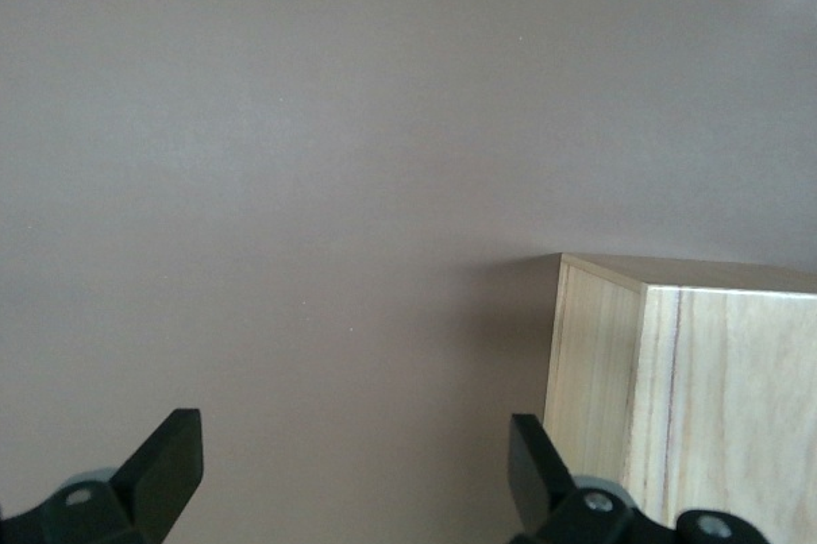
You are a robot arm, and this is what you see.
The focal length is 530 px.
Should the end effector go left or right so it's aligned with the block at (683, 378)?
right
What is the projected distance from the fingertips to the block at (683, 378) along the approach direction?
10.4 inches
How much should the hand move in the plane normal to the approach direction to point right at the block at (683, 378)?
right by 10.1 inches and down by 2.8 inches
